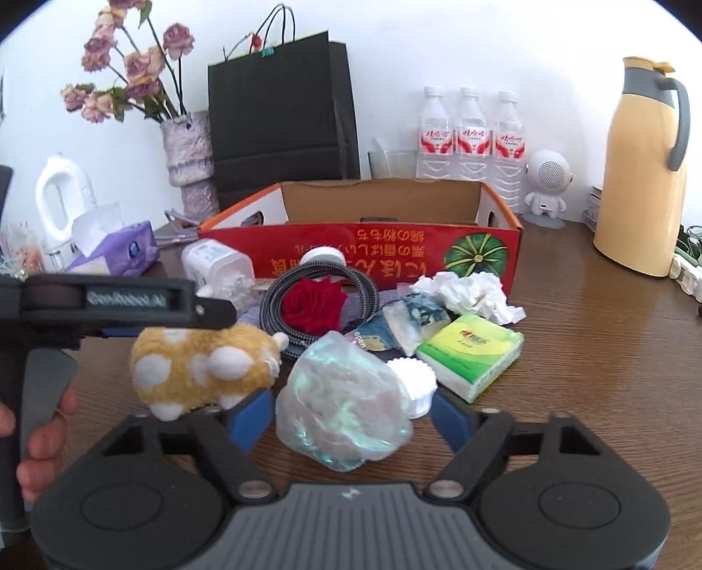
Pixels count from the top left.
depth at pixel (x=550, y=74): 36.8cm.
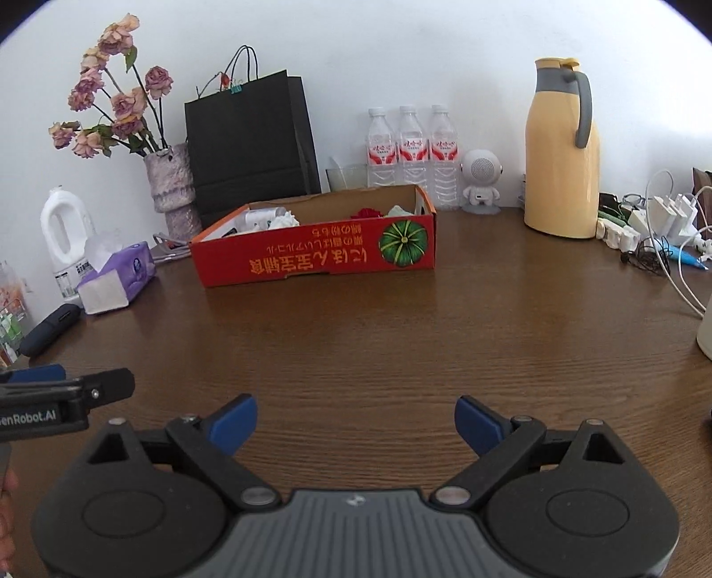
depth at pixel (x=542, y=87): 37.2cm.
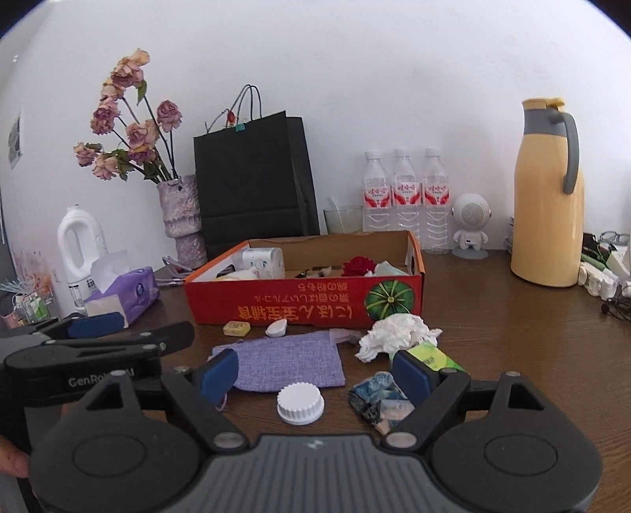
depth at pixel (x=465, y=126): 49.9cm.
